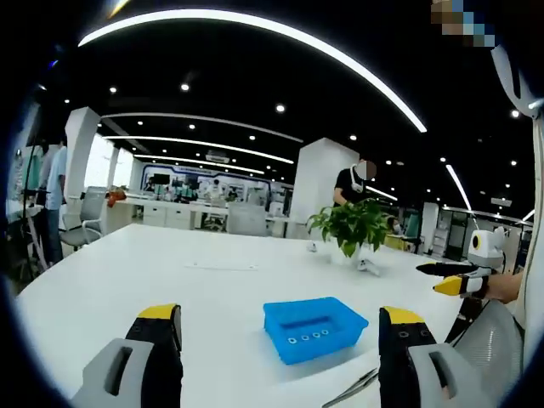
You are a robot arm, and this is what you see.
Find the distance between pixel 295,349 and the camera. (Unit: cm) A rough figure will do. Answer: 21 cm, roughly.
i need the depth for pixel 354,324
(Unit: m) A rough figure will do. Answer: About 0.29 m from the camera.
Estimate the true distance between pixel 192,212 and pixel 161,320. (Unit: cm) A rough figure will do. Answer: Around 276 cm.
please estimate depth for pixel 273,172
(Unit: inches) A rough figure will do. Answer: That's 205 in.
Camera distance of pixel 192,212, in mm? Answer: Pixel 192,212 sits about 2492 mm away.
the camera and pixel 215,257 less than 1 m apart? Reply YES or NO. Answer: YES.
